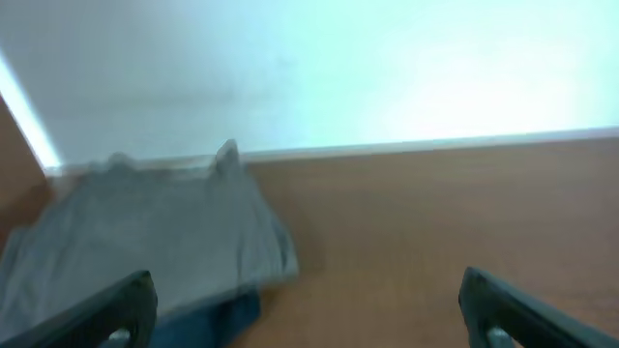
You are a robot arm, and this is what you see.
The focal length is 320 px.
The left/right displacement of the shorts at pixel (145, 237) relative to the tool tip is 16.3 cm left.
The distance from the camera to the shorts at pixel (145, 237) comes out to 30.8 cm.
